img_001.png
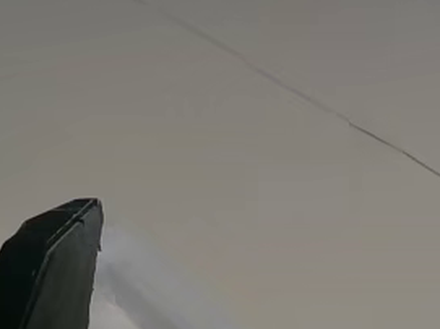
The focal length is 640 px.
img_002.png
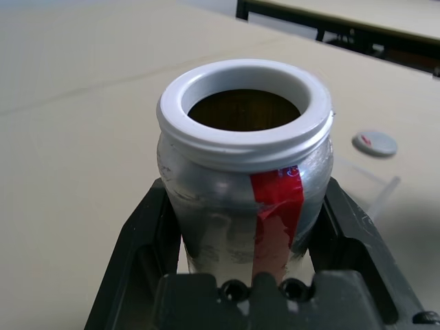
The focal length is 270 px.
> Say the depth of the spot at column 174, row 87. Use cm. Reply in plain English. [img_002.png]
It's about 8 cm away.
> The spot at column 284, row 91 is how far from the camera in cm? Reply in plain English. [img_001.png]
Around 65 cm.
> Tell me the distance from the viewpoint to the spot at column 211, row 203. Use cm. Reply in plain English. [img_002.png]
Estimated at 7 cm.
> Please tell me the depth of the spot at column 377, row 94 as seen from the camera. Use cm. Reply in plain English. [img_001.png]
That's 67 cm.
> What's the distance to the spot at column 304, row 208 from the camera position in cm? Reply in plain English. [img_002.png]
Approximately 7 cm.
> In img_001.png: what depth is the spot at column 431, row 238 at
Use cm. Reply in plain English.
47 cm.
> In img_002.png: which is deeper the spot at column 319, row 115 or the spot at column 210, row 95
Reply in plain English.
The spot at column 210, row 95, by depth.
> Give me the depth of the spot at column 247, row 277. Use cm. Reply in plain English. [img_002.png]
Looks like 9 cm.
